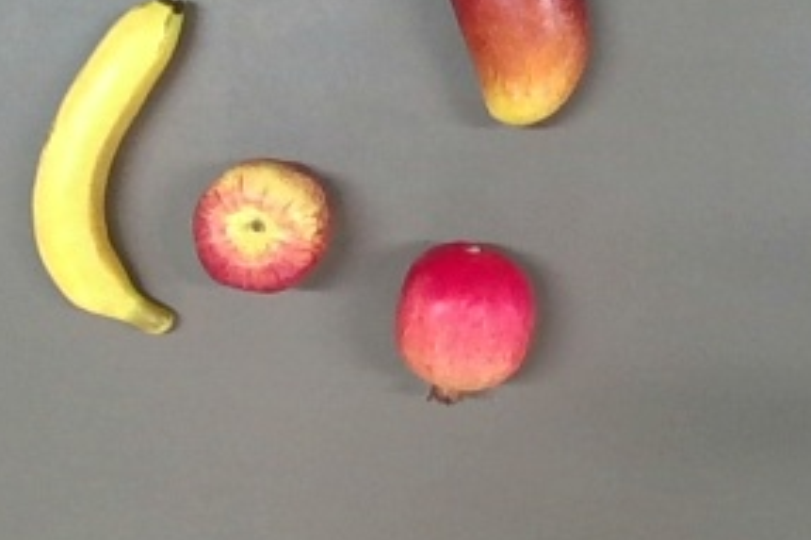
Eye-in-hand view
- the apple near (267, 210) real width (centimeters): 7
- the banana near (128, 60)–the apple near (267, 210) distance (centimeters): 12
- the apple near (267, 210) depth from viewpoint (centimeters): 57
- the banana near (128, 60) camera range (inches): 24
